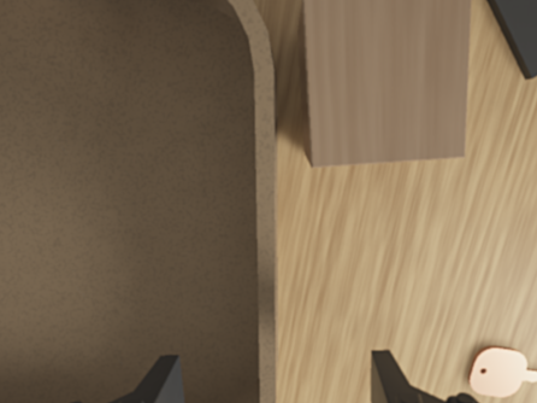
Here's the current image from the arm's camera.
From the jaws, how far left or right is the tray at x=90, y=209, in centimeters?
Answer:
left by 8.8
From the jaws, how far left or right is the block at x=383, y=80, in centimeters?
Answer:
right by 3.5
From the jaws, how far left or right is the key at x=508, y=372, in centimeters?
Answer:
right by 12.0
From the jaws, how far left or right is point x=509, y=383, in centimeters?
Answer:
right by 12.1
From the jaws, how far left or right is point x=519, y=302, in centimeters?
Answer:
right by 12.2
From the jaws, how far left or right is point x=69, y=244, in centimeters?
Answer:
left by 10.1
